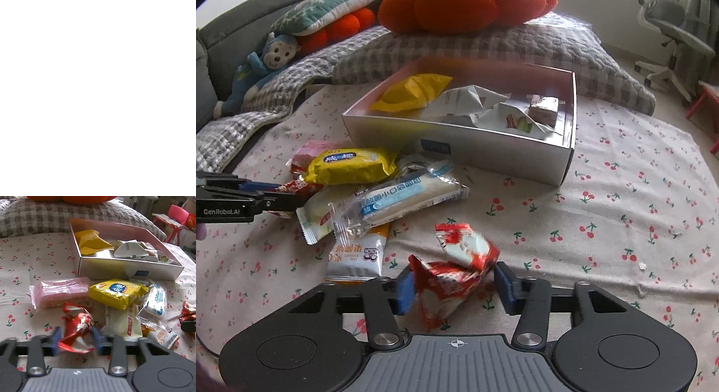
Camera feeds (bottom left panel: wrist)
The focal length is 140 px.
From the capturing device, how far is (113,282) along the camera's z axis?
0.707 feet

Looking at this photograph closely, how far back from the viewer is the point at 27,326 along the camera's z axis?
168mm

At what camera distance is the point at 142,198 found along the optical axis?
165.5 cm

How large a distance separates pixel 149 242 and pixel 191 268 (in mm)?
186

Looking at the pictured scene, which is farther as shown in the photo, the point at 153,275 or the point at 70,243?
the point at 70,243

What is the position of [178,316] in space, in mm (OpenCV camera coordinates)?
(160, 41, 238)

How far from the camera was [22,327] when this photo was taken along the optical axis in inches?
6.49

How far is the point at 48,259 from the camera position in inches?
10.56

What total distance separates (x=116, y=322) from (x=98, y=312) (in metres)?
0.035

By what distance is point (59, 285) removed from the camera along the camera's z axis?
19.6cm

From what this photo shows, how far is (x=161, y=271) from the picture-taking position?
27.6 cm

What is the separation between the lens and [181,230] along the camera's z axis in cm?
134.8

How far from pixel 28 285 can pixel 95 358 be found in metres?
0.157

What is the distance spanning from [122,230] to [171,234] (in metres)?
1.272

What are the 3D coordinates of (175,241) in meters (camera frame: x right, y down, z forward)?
(1.029, -0.673, 1.511)

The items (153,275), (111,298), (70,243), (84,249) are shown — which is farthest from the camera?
(70,243)

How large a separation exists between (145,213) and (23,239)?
7.169ft

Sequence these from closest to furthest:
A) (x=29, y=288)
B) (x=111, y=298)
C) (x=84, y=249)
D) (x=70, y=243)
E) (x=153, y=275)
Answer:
1. (x=111, y=298)
2. (x=29, y=288)
3. (x=84, y=249)
4. (x=153, y=275)
5. (x=70, y=243)

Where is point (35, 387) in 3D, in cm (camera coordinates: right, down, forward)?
(-2.4, 3.9, 4.4)

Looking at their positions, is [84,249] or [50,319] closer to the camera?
[50,319]

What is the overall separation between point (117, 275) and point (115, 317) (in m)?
0.095

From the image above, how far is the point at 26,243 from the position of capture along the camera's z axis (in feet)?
0.980

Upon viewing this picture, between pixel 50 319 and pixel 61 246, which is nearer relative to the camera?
pixel 50 319
